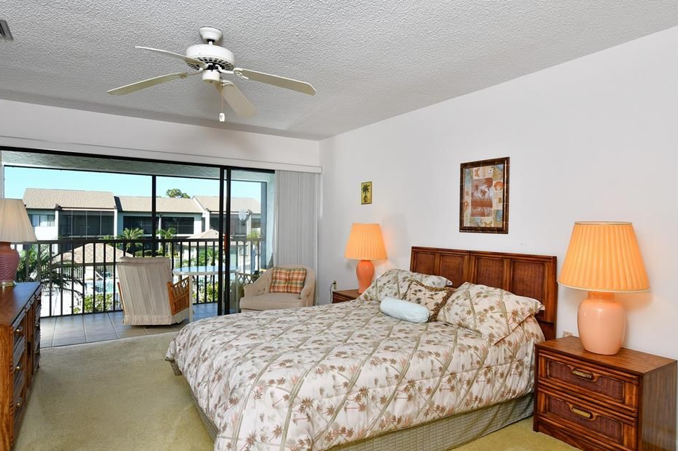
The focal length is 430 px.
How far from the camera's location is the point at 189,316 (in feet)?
17.6

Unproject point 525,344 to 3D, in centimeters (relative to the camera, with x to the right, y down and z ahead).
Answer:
(124, 79, 283)

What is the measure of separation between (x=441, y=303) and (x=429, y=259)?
0.85 m

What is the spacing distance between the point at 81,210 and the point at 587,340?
5.98 m

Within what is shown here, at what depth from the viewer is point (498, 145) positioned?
3476mm

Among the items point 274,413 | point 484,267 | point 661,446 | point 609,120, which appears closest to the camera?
point 274,413

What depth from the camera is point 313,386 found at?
207cm

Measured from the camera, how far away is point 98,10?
2.39 meters

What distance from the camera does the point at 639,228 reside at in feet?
8.52

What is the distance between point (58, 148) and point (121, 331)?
88.1 inches

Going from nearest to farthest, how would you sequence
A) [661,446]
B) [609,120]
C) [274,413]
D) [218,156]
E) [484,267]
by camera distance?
[274,413], [661,446], [609,120], [484,267], [218,156]

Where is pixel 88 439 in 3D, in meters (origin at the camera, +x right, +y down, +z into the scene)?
(-1.48, 1.27, 2.59)

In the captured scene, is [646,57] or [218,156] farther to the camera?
[218,156]

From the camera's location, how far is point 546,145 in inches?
123

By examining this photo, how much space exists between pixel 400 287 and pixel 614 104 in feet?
6.78

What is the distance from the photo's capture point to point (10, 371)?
2.36 meters

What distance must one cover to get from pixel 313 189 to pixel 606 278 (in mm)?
4086

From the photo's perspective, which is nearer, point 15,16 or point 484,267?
point 15,16

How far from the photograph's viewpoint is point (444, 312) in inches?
124

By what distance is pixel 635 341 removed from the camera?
2.61 m

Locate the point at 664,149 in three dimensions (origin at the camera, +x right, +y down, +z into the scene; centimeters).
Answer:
(192, -45, 249)

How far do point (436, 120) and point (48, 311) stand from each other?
18.3 feet

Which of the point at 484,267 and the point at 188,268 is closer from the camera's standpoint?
the point at 484,267
